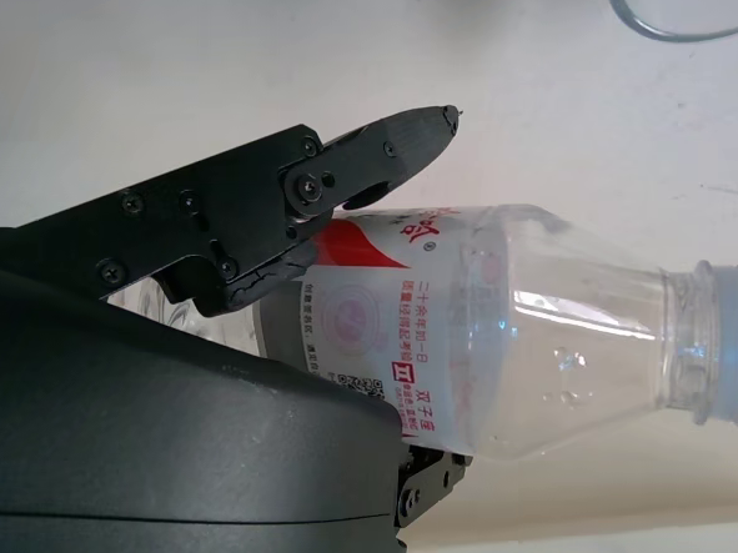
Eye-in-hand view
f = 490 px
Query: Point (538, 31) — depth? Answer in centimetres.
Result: Looks like 23.3 centimetres.
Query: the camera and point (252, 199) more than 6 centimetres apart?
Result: Yes.
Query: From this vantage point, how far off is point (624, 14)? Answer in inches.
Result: Its depth is about 9.1 inches.
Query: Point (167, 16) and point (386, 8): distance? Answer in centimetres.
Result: They're about 9.1 centimetres apart.
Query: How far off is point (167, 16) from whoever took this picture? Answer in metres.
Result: That's 0.201 metres.
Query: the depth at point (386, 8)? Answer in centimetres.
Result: It's about 21.1 centimetres away.
